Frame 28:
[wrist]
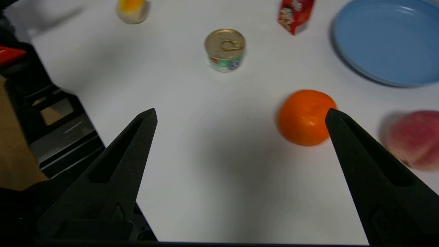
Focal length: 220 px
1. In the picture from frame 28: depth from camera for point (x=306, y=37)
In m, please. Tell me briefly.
The depth is 0.399 metres.
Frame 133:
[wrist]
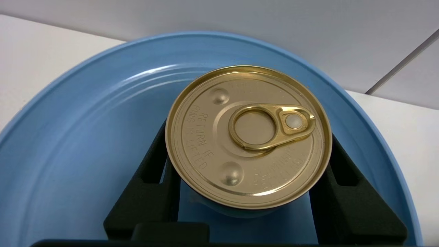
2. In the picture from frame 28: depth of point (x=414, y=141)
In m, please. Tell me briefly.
It's 0.259 metres away.
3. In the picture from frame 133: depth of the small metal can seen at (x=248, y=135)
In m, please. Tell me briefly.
That's 0.088 metres.
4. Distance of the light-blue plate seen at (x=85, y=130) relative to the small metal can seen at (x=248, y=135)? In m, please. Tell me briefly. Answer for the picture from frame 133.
Approximately 0.103 metres.
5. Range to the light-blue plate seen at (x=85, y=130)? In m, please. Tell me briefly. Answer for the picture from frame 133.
0.133 metres.
